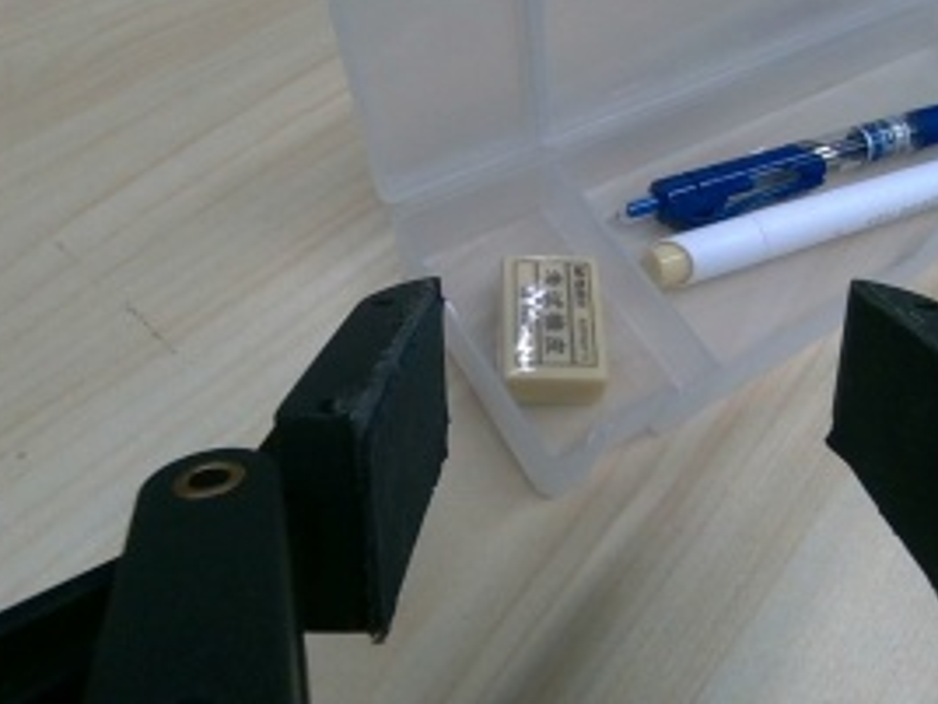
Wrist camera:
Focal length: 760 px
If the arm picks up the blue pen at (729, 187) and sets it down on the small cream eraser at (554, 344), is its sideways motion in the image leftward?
yes

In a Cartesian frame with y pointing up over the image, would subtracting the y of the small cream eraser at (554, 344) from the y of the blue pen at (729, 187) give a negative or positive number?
positive

